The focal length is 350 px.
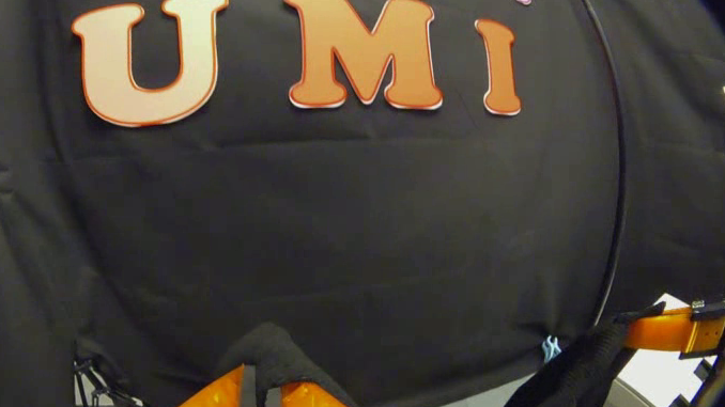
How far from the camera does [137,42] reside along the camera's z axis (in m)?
0.483

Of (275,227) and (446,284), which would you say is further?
(446,284)

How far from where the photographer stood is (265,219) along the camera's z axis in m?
0.655

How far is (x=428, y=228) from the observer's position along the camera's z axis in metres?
0.778

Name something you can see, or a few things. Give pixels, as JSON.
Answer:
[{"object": "black garment", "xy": [277, 348]}, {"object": "black rail", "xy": [622, 143]}]

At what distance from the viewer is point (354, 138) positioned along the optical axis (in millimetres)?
675

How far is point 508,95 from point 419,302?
61.4 centimetres

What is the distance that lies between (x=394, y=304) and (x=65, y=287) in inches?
30.53

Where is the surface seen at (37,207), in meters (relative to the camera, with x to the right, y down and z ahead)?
(-0.641, 0.005, 0.457)

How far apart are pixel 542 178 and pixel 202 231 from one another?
87.9 centimetres

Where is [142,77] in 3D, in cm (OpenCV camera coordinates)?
(-39.5, -28.3, 50.8)

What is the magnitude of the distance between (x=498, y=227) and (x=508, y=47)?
1.678ft

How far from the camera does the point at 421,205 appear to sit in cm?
75.9

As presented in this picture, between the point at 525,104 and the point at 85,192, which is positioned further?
the point at 525,104

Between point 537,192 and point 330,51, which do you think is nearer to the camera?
point 330,51

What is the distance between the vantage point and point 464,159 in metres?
0.760

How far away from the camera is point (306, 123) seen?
633 millimetres

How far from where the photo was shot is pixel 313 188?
67.1 cm
